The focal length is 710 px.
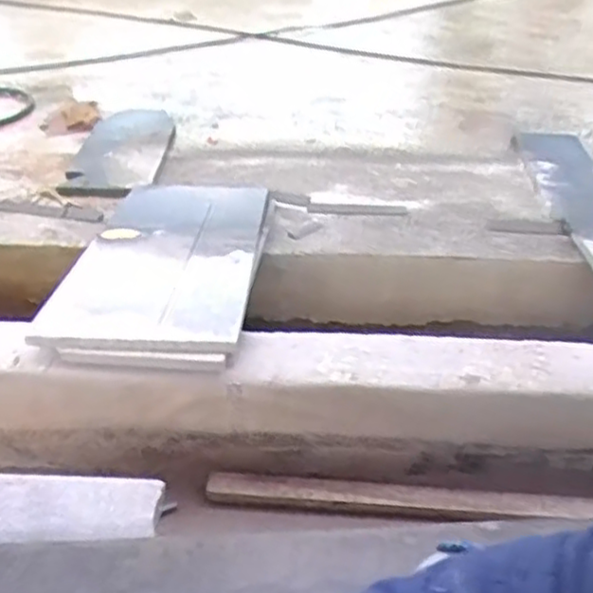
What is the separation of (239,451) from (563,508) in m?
0.47

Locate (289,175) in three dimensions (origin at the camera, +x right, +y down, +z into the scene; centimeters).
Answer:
(-1.6, -26.8, 158.8)

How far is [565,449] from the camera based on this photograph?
1040 mm

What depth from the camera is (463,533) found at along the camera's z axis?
75.0 centimetres

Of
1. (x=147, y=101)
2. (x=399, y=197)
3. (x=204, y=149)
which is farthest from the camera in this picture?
(x=147, y=101)

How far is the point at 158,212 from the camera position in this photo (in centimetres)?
136.6

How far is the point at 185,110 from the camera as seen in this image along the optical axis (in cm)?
186.0

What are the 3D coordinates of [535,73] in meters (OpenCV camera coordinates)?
(0.677, -0.632, 2.024)

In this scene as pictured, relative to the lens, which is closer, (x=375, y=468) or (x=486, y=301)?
(x=375, y=468)

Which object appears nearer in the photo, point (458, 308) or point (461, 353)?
point (461, 353)

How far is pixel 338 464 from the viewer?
1069 millimetres

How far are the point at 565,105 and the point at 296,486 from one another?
1316mm

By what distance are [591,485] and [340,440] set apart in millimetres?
391

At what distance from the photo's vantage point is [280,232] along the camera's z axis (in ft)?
4.49

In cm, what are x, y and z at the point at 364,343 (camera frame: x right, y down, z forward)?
(9.8, 6.8, 103.5)

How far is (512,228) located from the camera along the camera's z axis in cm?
138.3

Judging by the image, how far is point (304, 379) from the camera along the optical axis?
990 mm

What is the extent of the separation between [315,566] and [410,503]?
316mm

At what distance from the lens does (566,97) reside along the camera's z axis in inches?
74.35

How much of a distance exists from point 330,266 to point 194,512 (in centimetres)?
51.0

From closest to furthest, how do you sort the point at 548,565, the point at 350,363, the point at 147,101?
1. the point at 548,565
2. the point at 350,363
3. the point at 147,101

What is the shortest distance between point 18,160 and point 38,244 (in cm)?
35.3

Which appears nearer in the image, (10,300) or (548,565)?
(548,565)
